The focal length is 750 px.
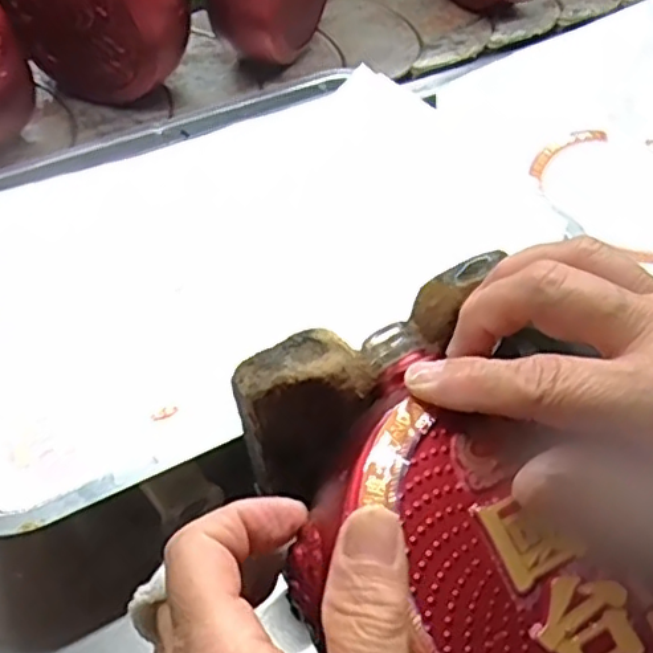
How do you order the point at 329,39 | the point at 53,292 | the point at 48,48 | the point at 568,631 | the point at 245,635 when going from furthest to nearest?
1. the point at 329,39
2. the point at 48,48
3. the point at 53,292
4. the point at 568,631
5. the point at 245,635

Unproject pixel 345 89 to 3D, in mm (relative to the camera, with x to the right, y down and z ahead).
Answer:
(13, -171, 536)

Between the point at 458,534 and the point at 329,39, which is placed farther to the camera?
the point at 329,39

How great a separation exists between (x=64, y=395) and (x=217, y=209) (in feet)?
0.562

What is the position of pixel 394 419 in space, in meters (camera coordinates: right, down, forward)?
(0.022, 0.030, 0.247)

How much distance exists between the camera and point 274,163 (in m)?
0.504

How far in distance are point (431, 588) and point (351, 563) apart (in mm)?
31

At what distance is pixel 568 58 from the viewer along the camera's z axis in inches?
23.67

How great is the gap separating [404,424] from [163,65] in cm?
39.3

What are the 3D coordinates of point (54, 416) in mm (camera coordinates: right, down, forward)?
(-129, 43, 358)

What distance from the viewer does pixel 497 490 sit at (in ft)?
0.789

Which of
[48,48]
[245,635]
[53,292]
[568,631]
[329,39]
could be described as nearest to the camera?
[245,635]

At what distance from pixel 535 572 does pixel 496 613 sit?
0.018m

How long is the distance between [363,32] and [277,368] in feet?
1.604

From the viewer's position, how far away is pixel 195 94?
594mm

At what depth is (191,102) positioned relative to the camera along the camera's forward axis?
586 mm

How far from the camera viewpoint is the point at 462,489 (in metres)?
0.237

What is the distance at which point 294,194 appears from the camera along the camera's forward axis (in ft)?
1.637

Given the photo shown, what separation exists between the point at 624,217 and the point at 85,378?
439 millimetres

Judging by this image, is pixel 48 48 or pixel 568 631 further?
pixel 48 48

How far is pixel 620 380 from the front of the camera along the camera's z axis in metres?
0.219

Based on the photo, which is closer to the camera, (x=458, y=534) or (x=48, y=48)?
(x=458, y=534)

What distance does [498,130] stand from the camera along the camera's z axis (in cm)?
55.3
